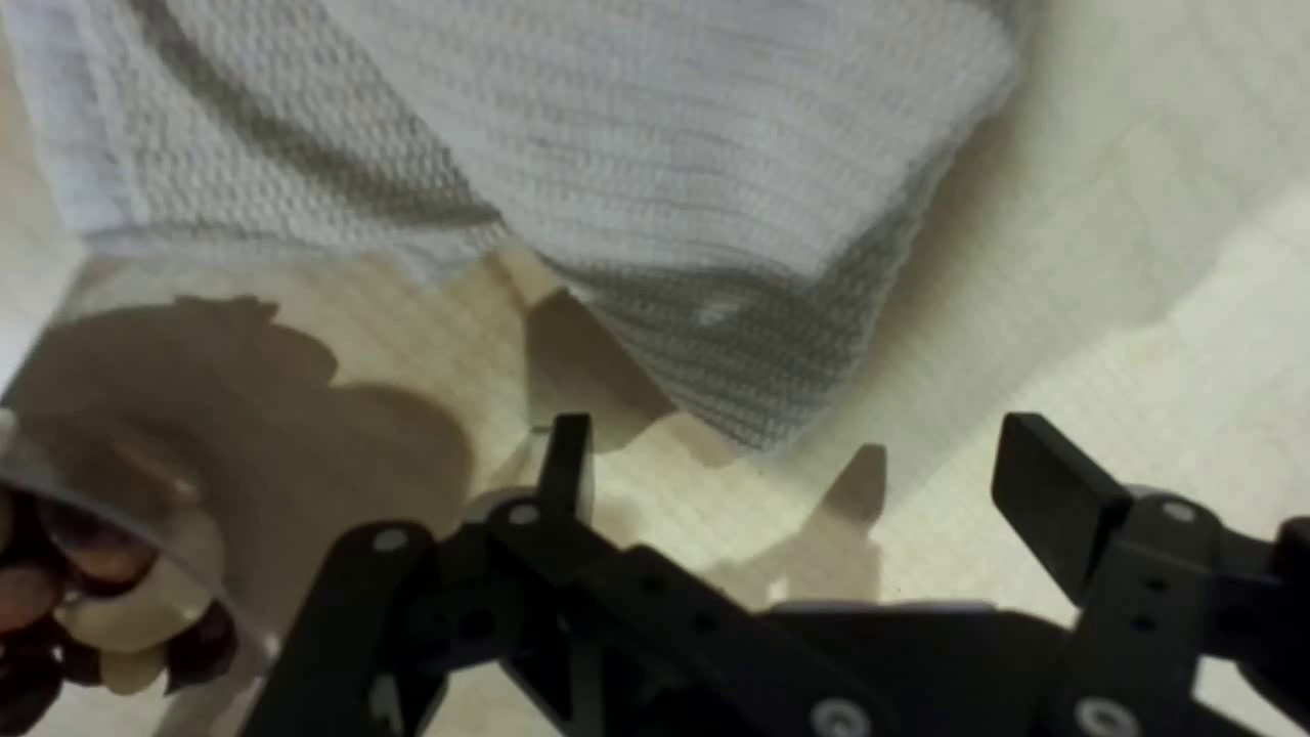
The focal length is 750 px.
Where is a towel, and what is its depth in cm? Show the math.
Position in the image: (635, 132)
Endpoints: (67, 225), (917, 225)
Size in the image = 917 - 67 = 850 px
Actual size: about 14.3 cm
Depth = focal length * actual size / size in the image = 750 * 14.3 / 850 = 12.6 cm
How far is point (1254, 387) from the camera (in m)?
0.234
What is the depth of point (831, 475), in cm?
19.8
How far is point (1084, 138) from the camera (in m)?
0.191
